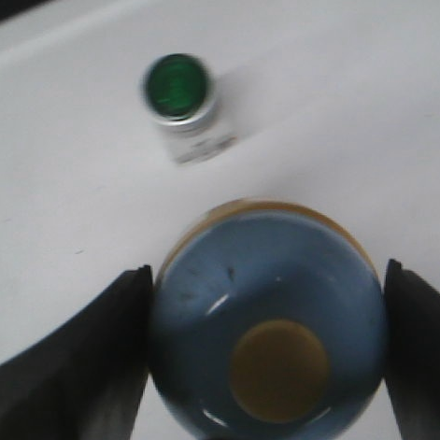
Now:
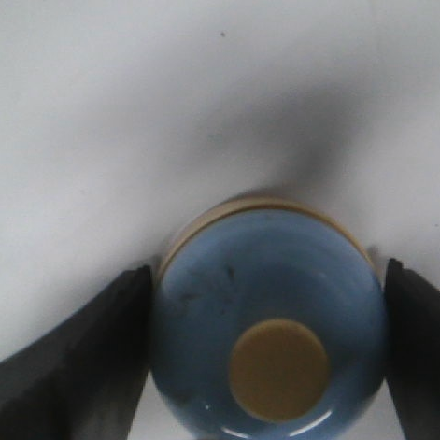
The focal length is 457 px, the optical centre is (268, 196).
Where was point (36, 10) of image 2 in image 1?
[327, 91]
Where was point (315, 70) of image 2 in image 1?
out of view
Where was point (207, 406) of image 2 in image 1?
moved
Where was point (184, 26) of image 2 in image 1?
[395, 108]
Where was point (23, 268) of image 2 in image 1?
hidden
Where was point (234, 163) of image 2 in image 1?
[410, 179]
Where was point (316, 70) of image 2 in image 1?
out of view
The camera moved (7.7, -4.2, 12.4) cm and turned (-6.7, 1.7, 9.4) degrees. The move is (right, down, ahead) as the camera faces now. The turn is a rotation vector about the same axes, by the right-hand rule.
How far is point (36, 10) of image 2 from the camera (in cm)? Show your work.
Match in image 1: (327, 91)
Lens distortion: small
Without the rotation = (327, 91) rotated by (6.7, -1.7, -9.4) degrees = (292, 26)
Disparity in x = 292 - 36 = 256 px
Pixels from centre = 292 - 268 = 24 px
Depth = (focal length × move right - pixels from centre × move ahead) / disparity = (457 × 7.7 - 24 × 12.4) / 256 = (3518.9 - 297.6) / 256 = 3221.3 / 256 = 12.6 cm
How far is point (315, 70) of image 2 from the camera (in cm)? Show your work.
Match in image 1: out of view, so can't triangulate
Estimated depth ≈ 13.5 cm
